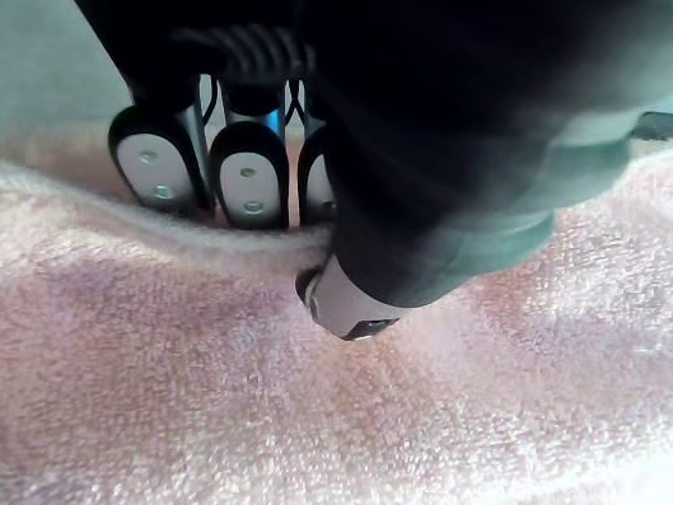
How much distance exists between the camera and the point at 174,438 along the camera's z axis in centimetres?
10.9

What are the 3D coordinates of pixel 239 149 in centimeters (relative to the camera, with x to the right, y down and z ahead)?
(-2.3, -2.5, 9.3)

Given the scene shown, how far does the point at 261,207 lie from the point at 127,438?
3.04 inches

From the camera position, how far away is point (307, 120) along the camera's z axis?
0.090 m

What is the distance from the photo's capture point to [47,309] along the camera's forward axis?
0.415ft

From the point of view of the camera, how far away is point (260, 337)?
12.3 cm

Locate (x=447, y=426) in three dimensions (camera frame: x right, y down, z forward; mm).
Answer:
(33, 52, 113)

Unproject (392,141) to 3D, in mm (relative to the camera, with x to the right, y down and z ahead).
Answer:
(9, -17, 60)

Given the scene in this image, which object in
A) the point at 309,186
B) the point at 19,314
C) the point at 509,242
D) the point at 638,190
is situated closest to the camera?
the point at 509,242

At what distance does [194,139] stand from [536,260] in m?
0.119

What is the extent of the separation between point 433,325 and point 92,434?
11.0cm

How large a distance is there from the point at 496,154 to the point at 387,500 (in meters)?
0.096

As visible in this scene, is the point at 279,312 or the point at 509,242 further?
the point at 279,312

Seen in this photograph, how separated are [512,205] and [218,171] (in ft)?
0.226

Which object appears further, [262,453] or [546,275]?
[546,275]

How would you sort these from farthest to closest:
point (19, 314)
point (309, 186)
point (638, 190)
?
point (638, 190), point (19, 314), point (309, 186)

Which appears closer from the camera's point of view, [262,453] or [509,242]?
[509,242]

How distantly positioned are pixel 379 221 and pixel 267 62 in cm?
3.5

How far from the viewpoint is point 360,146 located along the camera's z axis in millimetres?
66

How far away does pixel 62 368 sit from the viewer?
12.1cm

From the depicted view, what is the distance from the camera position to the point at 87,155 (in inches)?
5.75

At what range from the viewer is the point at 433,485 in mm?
107

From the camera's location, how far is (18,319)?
0.127 m
